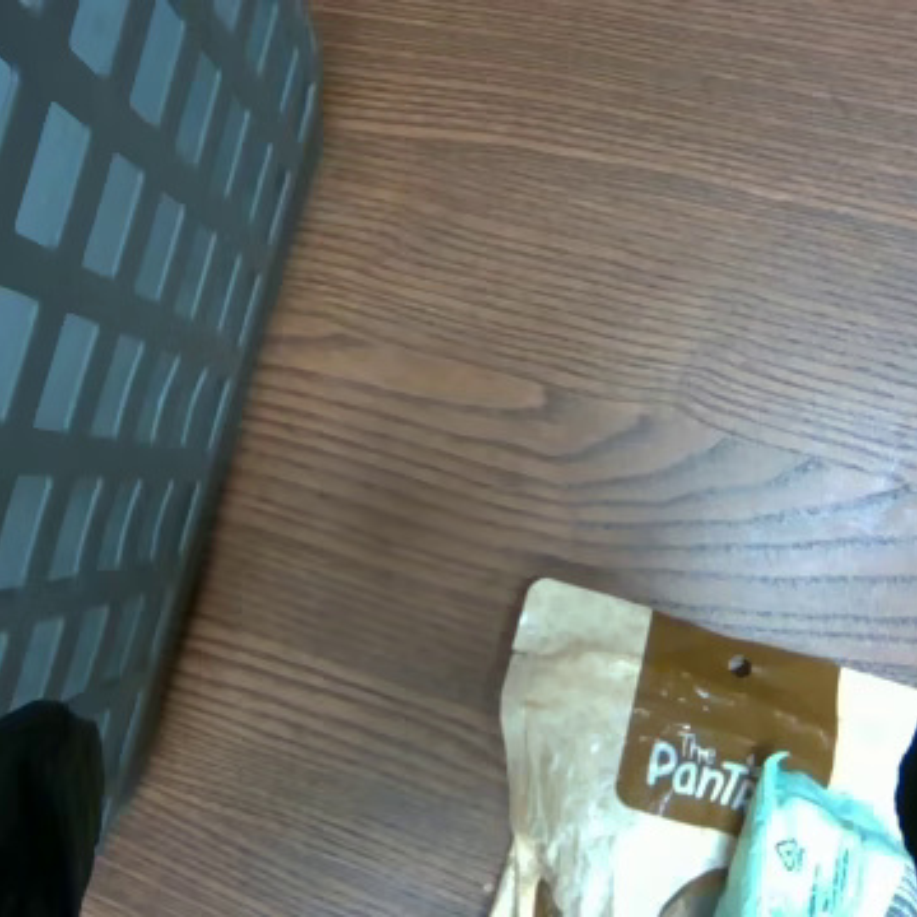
quick check: the brown snack bag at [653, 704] left or right of the tool tip -> right
Teleop check — nudging the hand 10 inches forward, would it still be short of the brown snack bag? Yes or no? -> no
